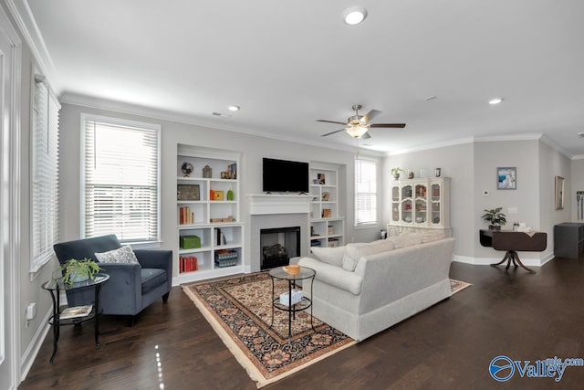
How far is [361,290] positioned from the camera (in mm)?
2543

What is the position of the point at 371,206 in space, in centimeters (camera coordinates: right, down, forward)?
(212, 32, 741)

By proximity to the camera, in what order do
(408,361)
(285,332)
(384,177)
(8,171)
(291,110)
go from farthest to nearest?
(384,177)
(291,110)
(285,332)
(408,361)
(8,171)

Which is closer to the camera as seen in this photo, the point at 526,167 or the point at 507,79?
the point at 507,79

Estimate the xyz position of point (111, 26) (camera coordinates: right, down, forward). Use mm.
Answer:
(-1396, -1301, 2158)

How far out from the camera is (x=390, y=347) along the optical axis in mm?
2520

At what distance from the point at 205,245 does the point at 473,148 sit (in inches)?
223

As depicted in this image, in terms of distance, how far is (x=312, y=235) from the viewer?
20.8 feet

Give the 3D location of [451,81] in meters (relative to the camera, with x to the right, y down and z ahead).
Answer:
(1.77, -1.26, 3.09)

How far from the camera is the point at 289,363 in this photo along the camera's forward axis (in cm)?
227

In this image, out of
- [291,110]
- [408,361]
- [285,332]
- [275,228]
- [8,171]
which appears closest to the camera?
[8,171]

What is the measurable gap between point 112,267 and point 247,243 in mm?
2473

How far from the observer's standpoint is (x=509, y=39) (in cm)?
228

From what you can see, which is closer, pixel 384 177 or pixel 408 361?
pixel 408 361

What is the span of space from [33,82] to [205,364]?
9.26 ft

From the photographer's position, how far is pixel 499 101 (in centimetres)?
370

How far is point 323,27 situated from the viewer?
7.06ft

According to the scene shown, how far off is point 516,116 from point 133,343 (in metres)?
5.91

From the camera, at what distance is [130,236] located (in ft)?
13.3

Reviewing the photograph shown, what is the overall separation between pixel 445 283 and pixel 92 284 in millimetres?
3972

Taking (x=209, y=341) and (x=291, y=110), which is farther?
(x=291, y=110)

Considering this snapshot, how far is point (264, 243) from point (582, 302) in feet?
15.5

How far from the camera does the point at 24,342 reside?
219 centimetres
